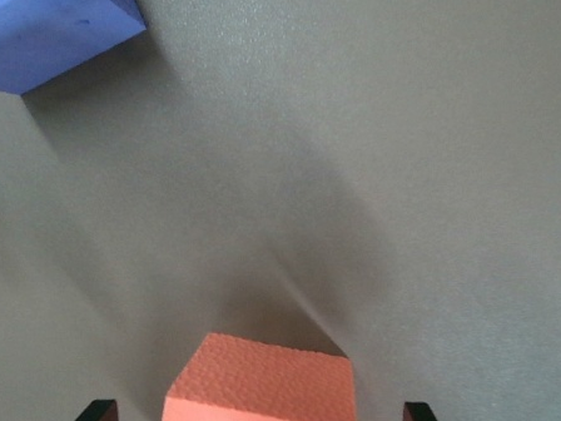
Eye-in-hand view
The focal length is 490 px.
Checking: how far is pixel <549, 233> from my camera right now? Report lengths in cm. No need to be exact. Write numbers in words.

nineteen centimetres

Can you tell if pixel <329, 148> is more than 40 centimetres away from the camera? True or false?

false

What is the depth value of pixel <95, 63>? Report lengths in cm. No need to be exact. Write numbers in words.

twenty centimetres

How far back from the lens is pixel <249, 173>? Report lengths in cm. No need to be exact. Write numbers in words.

nineteen centimetres

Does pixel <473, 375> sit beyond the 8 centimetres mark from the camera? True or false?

true

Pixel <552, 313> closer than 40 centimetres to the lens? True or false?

true

